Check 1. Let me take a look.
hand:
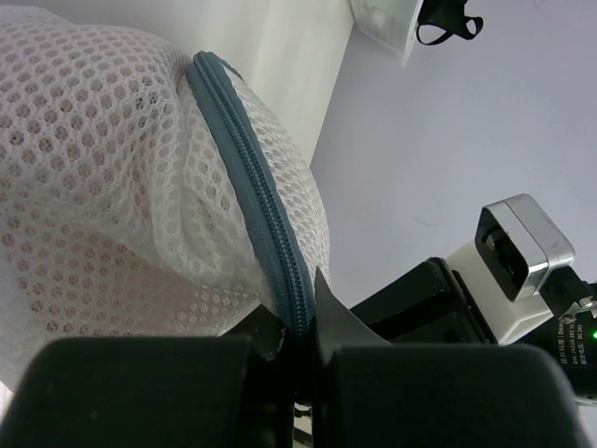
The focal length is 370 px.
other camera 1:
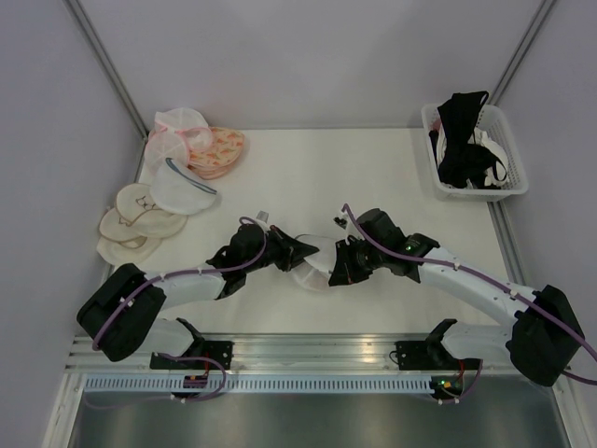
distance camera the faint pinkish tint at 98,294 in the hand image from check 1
approximately 4.6 inches

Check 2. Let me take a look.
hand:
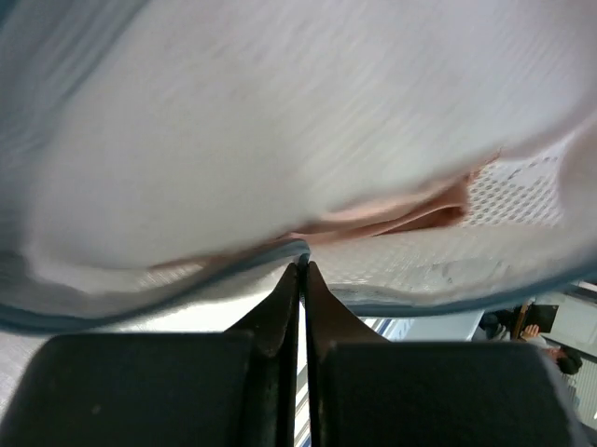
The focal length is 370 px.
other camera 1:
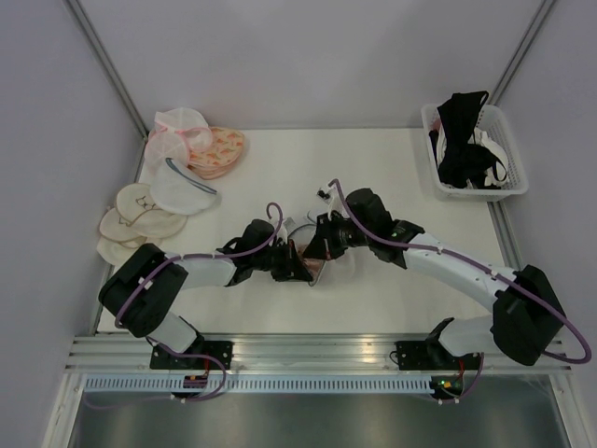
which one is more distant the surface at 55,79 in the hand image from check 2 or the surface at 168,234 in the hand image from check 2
the surface at 168,234 in the hand image from check 2

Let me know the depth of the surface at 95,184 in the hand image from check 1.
approximately 4.1 inches

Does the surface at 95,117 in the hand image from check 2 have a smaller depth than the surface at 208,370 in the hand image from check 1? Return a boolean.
false

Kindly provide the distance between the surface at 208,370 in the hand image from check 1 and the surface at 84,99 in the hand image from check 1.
approximately 3.8 inches

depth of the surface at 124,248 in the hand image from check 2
approximately 5.6 inches

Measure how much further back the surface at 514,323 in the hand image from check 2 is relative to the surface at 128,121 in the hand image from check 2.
approximately 122.4 inches

